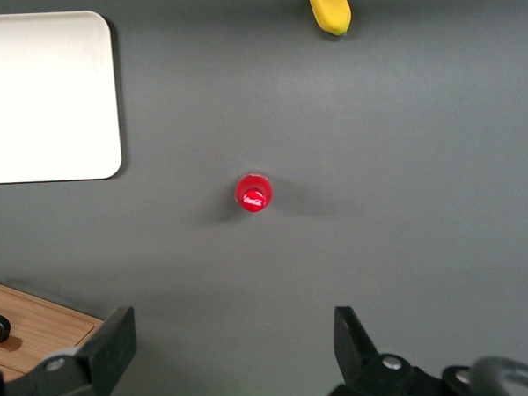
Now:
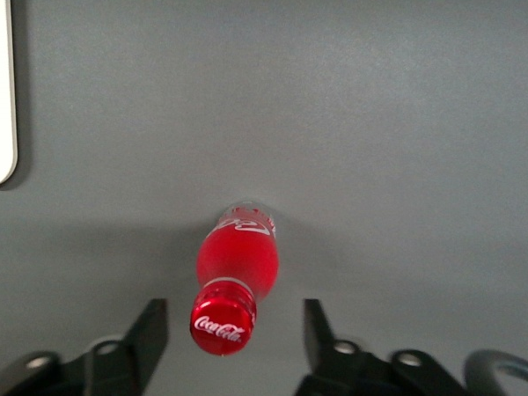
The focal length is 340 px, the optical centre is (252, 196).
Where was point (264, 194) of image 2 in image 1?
[258, 166]
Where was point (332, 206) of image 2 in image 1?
[295, 169]
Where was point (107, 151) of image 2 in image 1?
[170, 151]
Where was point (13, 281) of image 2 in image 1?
[122, 229]
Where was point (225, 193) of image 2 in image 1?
[237, 167]
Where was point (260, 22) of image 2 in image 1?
[247, 74]
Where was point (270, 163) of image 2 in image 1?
[260, 149]
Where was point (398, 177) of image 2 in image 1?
[329, 150]
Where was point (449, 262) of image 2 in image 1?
[362, 194]
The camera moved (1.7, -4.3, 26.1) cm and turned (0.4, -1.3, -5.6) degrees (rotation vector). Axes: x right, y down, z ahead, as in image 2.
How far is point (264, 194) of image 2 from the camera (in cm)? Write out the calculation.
Match in image 1: (258, 166)
Lens distortion: small
Corrected for the turn = (258, 166) rotated by (-0.4, 1.3, 5.6) degrees = (268, 169)
Disparity in y = 169 - 194 = -25 px
Pixels from centre = 169 - 196 = -27 px
Depth = (focal length · move down - pixels from centre · move ahead) / disparity = (340 · (-4.3) - (-27) · 26.1) / (-25) = (-1462 - (-704.7)) / (-25) = -757.3 / (-25) = 30.3 cm
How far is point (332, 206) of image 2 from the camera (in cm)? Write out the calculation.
Match in image 1: (295, 169)
Lens distortion: small
Corrected for the turn = (295, 169) rotated by (-0.4, 1.3, 5.6) degrees = (305, 176)
Disparity in y = 176 - 206 = -30 px
Pixels from centre = 176 - 196 = -20 px
Depth = (focal length · move down - pixels from centre · move ahead) / disparity = (340 · (-4.3) - (-20) · 26.1) / (-30) = (-1462 - (-522)) / (-30) = -940 / (-30) = 31.3 cm
